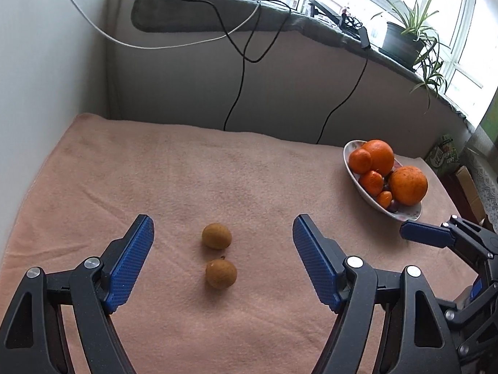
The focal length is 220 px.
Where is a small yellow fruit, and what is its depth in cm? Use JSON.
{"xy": [216, 237], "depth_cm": 19.0}
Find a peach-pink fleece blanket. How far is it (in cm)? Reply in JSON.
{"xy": [261, 332], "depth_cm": 14.0}
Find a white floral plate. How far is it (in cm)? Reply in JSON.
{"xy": [406, 212], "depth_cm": 25.4}
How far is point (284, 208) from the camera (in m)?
0.248
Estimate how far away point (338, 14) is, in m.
0.545
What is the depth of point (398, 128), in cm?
55.3
